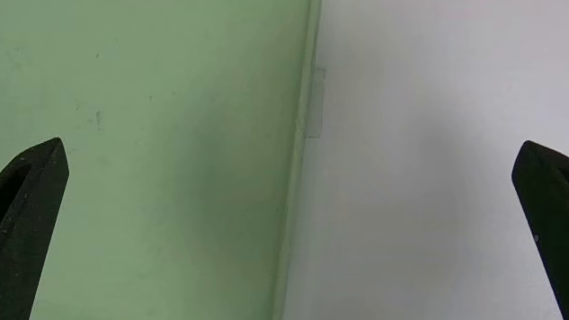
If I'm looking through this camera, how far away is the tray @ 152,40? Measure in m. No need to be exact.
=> roughly 0.28 metres
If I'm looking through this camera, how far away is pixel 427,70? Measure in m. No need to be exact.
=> roughly 0.24 metres
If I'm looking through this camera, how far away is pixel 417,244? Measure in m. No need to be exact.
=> roughly 0.23 metres
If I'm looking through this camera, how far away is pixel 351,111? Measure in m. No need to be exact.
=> roughly 0.25 metres
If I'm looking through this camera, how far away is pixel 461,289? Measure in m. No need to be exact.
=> roughly 0.22 metres
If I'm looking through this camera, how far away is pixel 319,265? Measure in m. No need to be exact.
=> roughly 0.24 metres
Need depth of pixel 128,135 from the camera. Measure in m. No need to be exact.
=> roughly 0.28 metres
